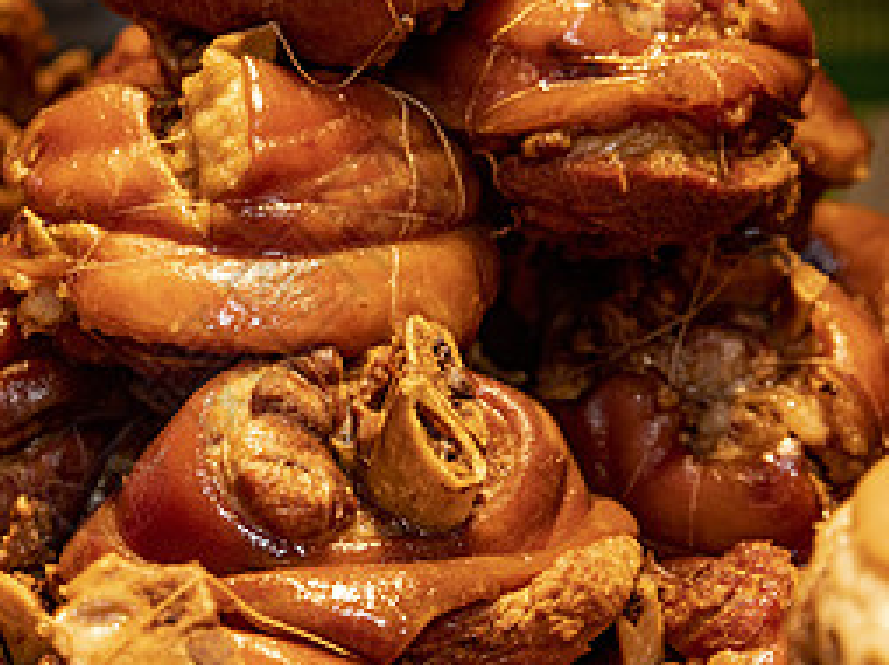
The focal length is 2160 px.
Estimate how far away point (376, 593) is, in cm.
57.0
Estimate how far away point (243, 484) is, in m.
0.575
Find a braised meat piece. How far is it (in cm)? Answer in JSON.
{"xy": [386, 516], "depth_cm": 58.8}
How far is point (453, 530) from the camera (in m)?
0.589
